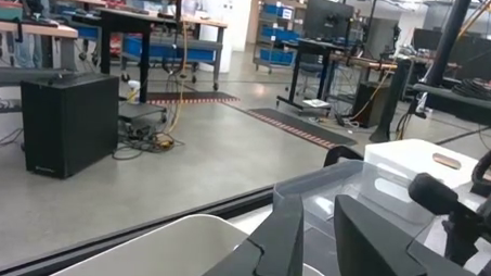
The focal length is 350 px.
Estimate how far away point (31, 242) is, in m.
1.551
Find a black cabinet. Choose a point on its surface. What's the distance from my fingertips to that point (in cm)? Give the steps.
Where the fingertips would meet: at (320, 209), depth ≈ 11.0 cm
Black cabinet: at (67, 122), depth ≈ 201.4 cm
Forward = object depth - fingertip depth = 201.4 - 11.0 = 190.4 cm
Right of the fingertips ≈ -128.3 cm
Down from the fingertips ≈ -16.7 cm
Total distance = sqrt(forward^2 + right^2 + down^2) = sqrt(190.4^2 + (-128.3)^2 + (-16.7)^2) = 230.2 cm
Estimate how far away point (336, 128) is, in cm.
436.4
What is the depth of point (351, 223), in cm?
8.5
